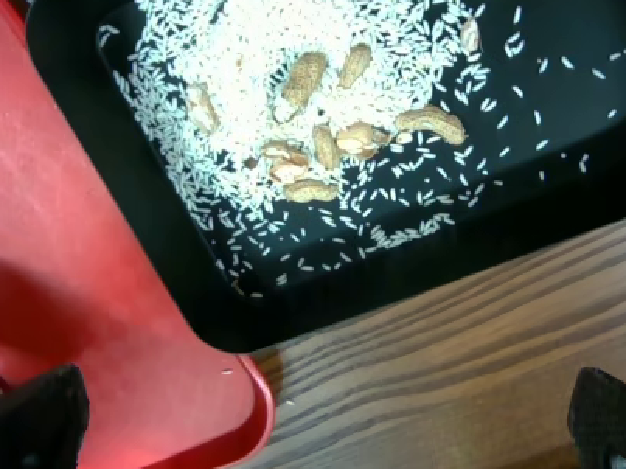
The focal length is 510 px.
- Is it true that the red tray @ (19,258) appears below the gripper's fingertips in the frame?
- No
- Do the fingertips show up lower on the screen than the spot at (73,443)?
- No
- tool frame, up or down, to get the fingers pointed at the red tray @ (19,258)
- Down
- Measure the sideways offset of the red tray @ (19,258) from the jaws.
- Left by 17.9 centimetres
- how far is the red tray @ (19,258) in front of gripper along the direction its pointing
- About 17.6 centimetres
